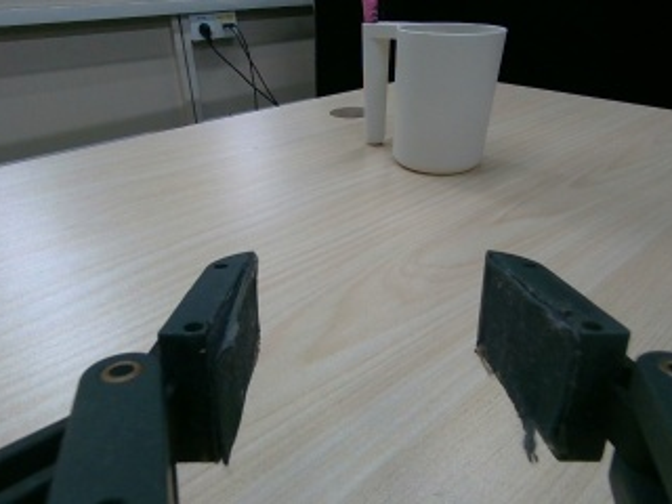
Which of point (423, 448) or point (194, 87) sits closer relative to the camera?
point (423, 448)

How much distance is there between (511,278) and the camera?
0.090 metres

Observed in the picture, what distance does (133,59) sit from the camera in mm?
1414

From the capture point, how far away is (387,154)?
1.265ft

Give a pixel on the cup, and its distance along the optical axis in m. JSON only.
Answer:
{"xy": [442, 95], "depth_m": 0.309}

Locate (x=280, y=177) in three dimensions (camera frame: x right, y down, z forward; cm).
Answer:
(-4.2, -5.6, 34.4)

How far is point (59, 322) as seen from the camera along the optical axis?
0.665ft

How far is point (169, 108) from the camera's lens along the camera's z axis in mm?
1553

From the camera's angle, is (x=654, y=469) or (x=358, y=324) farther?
(x=358, y=324)

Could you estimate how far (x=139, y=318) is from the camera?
0.204 metres

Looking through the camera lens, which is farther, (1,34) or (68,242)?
(1,34)

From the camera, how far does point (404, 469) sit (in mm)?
140

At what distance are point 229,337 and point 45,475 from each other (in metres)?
0.031

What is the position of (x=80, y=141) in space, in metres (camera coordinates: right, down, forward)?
(-0.796, -0.344, 1.412)

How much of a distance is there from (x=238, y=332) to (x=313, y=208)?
0.221 meters

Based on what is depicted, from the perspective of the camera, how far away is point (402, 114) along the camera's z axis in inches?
13.20

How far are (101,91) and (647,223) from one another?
151.7 cm
